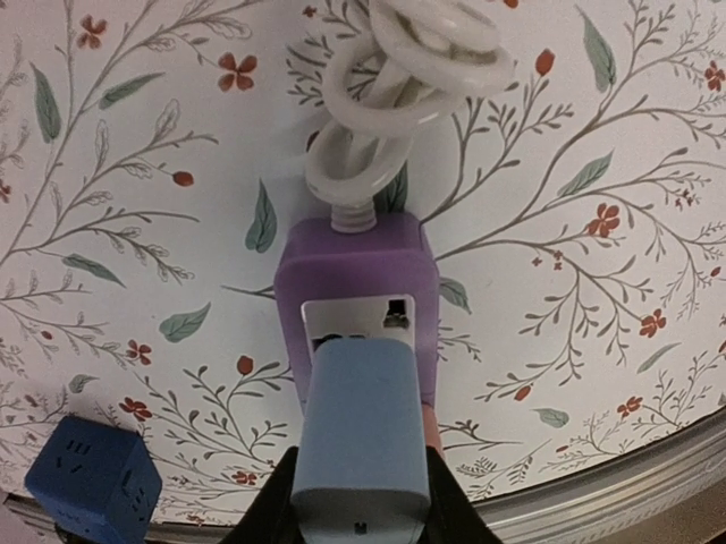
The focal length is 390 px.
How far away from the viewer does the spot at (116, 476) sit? approximately 160mm
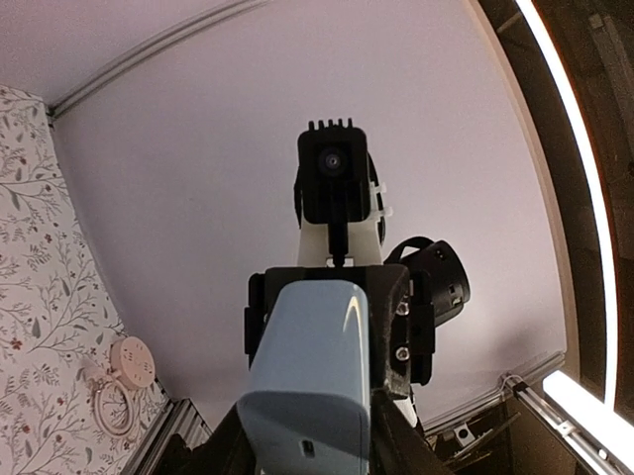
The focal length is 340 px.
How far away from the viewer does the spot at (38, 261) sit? approximately 420mm
